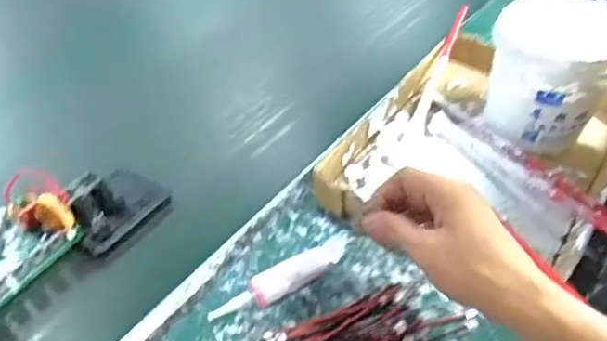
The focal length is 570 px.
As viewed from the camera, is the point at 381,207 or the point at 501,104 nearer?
the point at 381,207

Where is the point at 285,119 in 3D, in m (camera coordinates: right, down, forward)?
(-0.075, -0.211, 2.388)

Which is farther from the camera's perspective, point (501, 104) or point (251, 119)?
point (251, 119)

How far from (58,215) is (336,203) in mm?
257

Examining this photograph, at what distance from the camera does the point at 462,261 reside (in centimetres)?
35.2

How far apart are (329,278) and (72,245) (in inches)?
9.56

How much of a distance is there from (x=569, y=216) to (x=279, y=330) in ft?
0.95

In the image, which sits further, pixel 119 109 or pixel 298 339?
pixel 119 109

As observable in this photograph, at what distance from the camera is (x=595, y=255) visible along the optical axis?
1.668 ft

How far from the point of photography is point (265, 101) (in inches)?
91.57

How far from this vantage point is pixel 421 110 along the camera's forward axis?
2.110 ft

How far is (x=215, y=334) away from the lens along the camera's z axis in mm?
460

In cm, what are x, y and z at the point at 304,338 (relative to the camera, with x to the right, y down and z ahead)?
(0.1, 13.3, 44.9)

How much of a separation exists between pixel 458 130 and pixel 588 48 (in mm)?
145

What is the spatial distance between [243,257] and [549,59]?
1.102 ft

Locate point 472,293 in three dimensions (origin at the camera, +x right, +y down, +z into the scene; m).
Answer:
(0.106, 0.077, 0.356)

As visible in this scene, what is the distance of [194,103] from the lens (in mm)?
2182

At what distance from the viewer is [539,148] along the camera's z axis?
60.3 centimetres

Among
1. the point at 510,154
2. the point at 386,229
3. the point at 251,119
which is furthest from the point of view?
the point at 251,119

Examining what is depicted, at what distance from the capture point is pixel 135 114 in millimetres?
2074

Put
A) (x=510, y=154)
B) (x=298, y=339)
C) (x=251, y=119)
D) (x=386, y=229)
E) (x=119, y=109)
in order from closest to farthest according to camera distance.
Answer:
(x=386, y=229) < (x=298, y=339) < (x=510, y=154) < (x=119, y=109) < (x=251, y=119)

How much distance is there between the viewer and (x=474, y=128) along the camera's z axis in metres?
0.62

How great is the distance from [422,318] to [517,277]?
137mm
